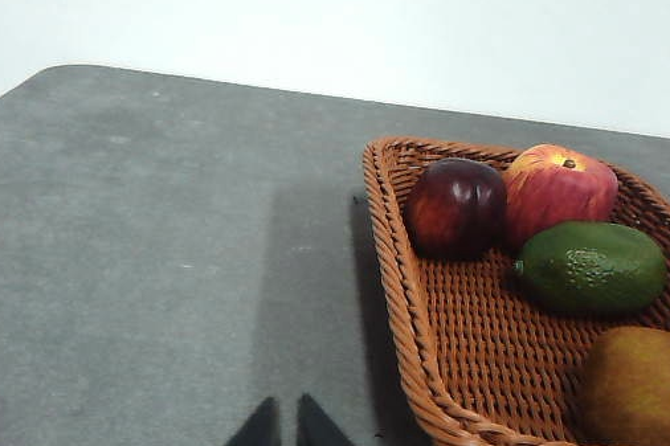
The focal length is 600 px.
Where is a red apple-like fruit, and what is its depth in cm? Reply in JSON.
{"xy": [558, 185], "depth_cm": 36.7}
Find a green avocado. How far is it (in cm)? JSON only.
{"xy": [580, 267], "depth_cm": 32.9}
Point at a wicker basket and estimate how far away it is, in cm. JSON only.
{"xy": [489, 364], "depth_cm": 31.1}
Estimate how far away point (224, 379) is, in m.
0.293
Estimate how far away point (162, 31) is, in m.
0.675
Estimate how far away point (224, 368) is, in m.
0.300
